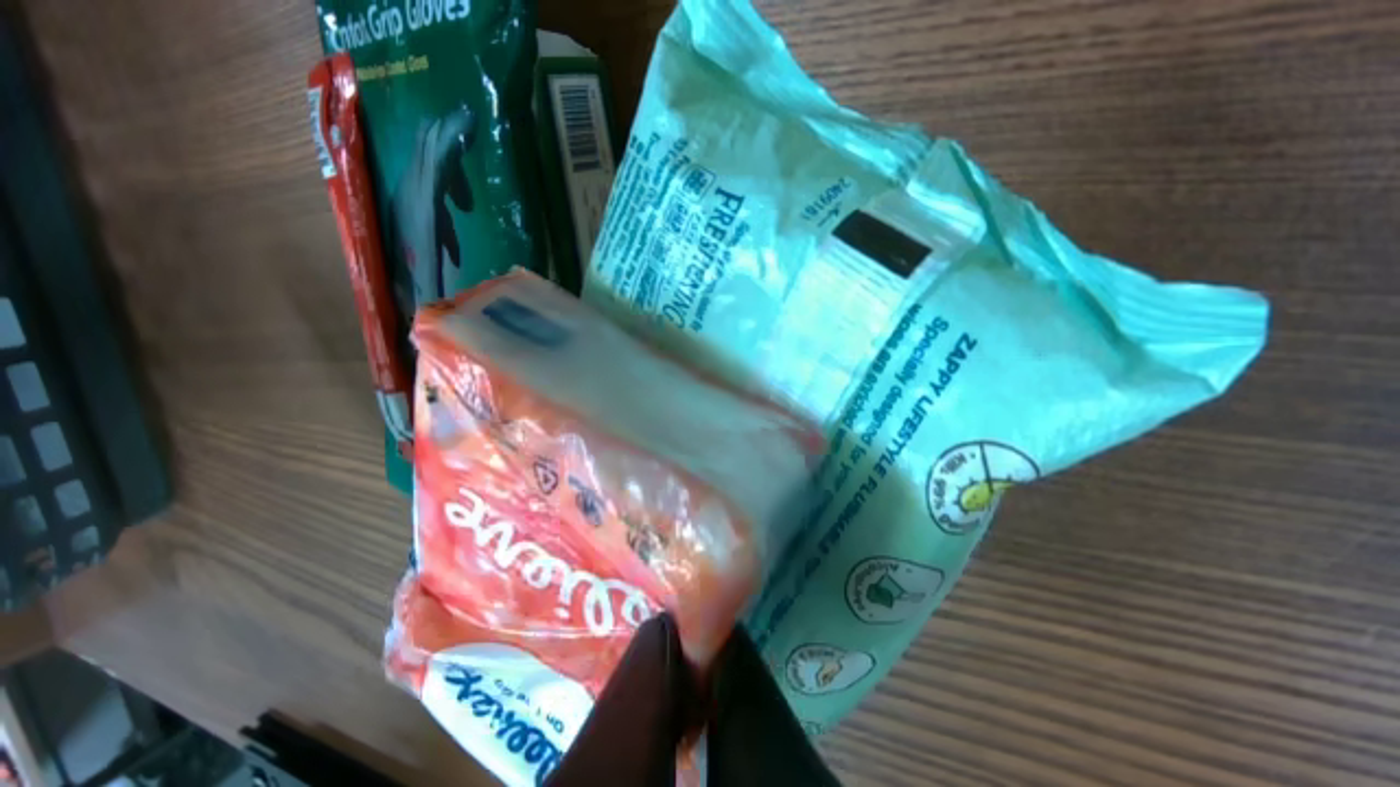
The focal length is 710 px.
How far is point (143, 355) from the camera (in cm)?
42.4
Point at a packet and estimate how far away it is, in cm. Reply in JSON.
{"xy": [819, 254], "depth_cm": 8.3}
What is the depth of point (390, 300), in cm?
26.7
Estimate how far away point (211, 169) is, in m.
0.332
